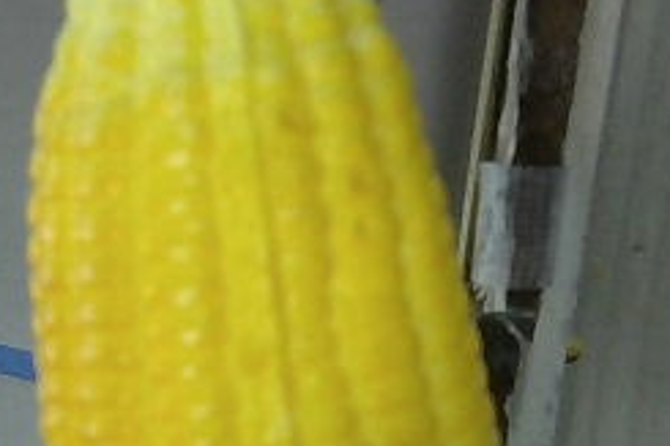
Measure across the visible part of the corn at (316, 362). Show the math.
Actual size ≈ 4.3 cm
Opposite edges: (43, 381), (477, 352)
Size in the image = √((477 − 43)² + (381 − 352)²) = 435 px
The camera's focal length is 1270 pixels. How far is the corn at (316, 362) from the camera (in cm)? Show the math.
Depth = focal length × actual size ÷ size in the image = 1270 × 4.3 ÷ 435 = 12.6 cm
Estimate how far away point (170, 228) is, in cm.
11.7
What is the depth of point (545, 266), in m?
0.211
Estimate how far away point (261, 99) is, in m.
0.117
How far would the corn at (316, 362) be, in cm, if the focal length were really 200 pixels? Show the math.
Depth = focal length × actual size ÷ size in the image = 200 × 4.3 ÷ 435 = 2.0 cm
